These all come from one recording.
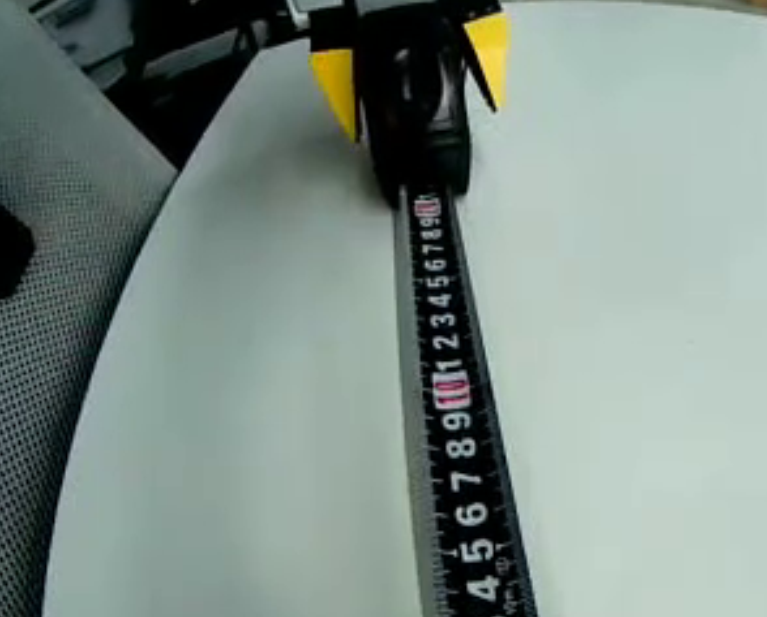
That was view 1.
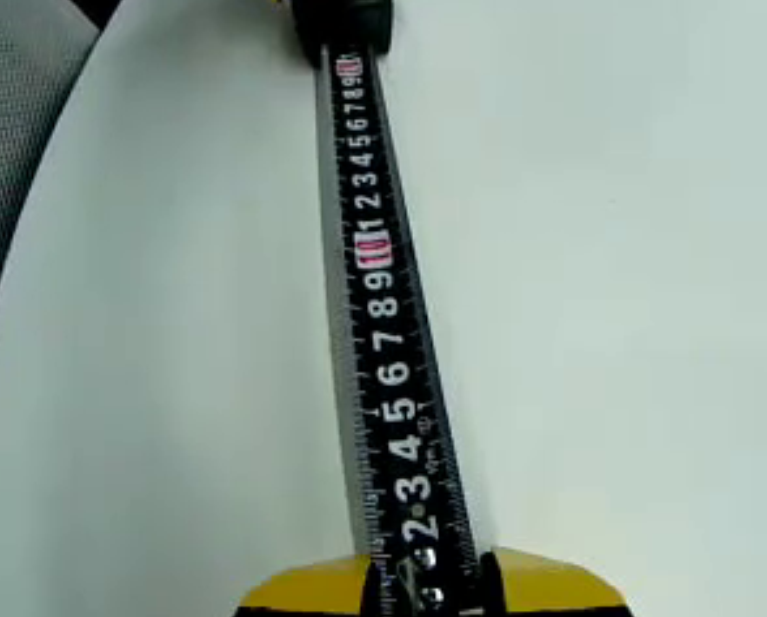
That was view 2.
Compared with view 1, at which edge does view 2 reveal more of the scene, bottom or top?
bottom
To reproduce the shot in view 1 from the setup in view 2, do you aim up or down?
up
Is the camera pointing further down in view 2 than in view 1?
yes
